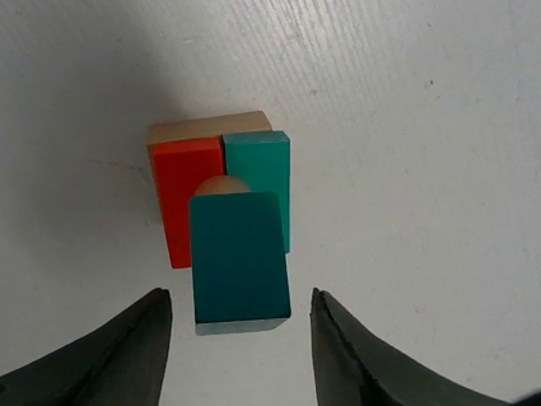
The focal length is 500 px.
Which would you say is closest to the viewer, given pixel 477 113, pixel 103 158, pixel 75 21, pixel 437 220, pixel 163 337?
pixel 163 337

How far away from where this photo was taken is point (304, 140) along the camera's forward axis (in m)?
0.230

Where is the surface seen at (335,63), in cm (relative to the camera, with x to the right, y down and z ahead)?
(2.7, -5.9, 21.7)

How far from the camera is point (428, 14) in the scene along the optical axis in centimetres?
21.6

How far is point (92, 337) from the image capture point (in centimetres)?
10.1

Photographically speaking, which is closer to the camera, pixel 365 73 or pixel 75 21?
pixel 75 21

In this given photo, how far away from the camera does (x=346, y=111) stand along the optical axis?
0.227m

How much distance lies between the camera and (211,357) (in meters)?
0.274

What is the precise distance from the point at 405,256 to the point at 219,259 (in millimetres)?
159

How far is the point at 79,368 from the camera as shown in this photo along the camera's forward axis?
0.274 feet

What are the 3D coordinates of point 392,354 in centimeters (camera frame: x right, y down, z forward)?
(2.4, 2.9, 9.5)

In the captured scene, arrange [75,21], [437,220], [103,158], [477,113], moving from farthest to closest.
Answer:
[437,220], [477,113], [103,158], [75,21]

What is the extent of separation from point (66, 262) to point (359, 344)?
0.178m

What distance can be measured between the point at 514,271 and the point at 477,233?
1.58 inches

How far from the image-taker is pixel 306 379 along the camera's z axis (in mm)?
293

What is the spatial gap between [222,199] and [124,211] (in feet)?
0.349

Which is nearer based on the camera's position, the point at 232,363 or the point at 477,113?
the point at 477,113

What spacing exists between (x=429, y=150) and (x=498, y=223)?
0.063 metres

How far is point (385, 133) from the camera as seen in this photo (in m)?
0.235

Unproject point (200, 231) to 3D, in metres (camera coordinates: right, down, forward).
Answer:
(-0.019, 0.008, 0.135)

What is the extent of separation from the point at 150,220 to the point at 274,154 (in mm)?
77

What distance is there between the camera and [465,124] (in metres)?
0.240

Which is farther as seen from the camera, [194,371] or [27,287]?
[194,371]
